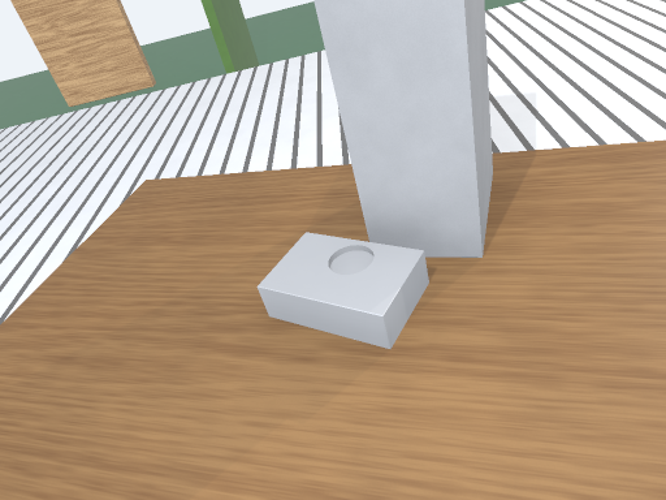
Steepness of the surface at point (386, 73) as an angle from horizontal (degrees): 90
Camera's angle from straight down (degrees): 55
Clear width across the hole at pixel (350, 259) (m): 0.031
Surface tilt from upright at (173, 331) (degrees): 90
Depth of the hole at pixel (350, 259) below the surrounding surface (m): 0.005
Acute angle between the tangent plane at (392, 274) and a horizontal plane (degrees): 0
